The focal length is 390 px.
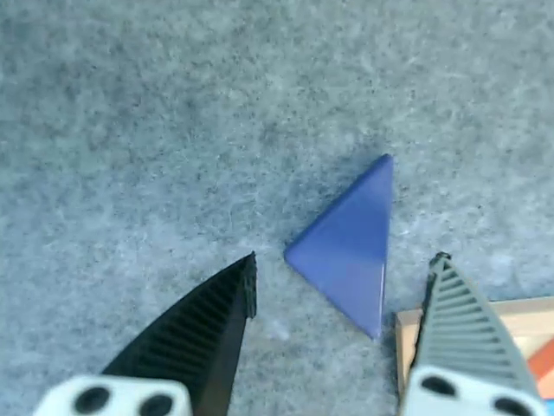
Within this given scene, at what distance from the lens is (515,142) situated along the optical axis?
4.93 inches

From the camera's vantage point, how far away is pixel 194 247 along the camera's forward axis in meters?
0.136

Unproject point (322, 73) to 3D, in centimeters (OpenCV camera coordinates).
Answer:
(1.4, -4.2, 12.1)

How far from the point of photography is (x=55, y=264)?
138 mm

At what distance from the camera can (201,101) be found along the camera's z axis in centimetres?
12.3

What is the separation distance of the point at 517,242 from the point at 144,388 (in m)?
0.125

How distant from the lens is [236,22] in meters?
0.117

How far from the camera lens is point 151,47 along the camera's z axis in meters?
0.119

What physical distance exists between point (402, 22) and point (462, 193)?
0.057 meters

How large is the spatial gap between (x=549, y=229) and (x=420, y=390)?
93 mm

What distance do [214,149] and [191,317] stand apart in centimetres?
5.5

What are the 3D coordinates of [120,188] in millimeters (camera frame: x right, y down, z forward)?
(-52, -7, 130)

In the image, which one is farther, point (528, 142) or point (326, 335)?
point (326, 335)

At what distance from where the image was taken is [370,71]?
12.0 centimetres

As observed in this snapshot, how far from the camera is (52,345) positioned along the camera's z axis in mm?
148

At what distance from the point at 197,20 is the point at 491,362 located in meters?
0.116

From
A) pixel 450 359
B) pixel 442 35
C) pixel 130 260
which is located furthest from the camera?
pixel 130 260

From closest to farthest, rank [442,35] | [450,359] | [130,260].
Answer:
[450,359]
[442,35]
[130,260]

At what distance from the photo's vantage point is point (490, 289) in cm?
14.0

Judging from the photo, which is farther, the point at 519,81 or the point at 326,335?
the point at 326,335

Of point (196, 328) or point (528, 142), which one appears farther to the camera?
point (528, 142)

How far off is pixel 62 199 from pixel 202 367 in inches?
3.21

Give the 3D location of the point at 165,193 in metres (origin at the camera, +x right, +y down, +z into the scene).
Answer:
(-0.037, -0.005, 0.131)
